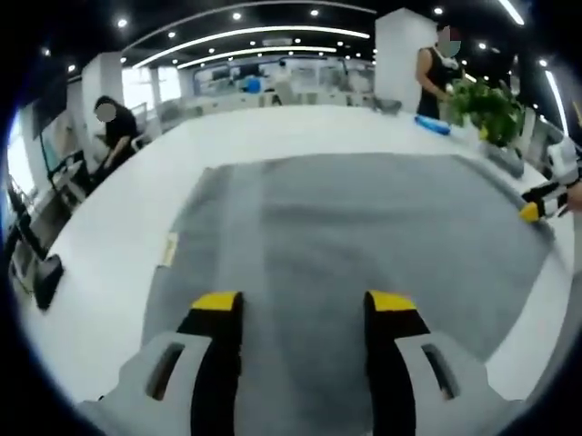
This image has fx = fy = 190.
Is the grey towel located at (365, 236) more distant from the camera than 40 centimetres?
no
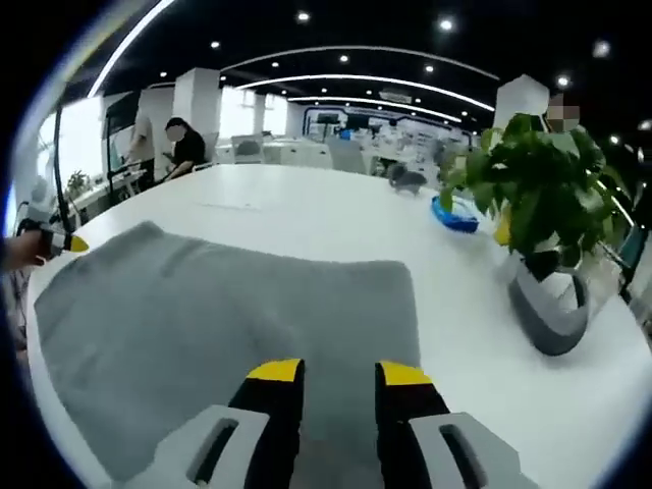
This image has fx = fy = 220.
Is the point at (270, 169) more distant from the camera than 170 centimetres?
no
